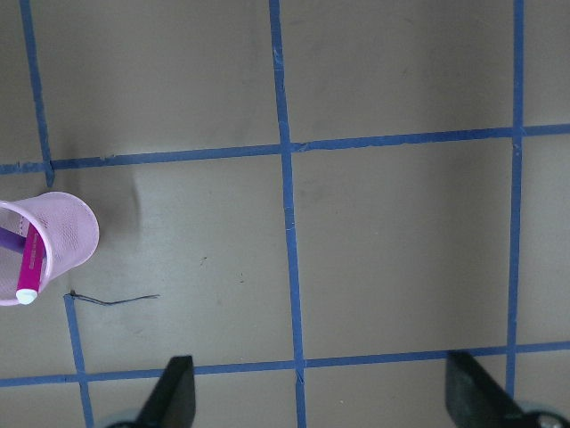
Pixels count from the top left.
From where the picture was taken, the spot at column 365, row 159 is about 42.8cm away.
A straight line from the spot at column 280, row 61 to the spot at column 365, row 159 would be 13.0cm long.
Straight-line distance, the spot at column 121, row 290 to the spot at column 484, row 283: 39.6cm.
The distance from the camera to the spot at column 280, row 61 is 41.2cm.
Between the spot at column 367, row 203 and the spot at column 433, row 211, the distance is 7.0cm.
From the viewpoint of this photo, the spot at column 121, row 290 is 45.2cm away.
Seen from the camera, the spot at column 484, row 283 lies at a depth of 45.1cm.
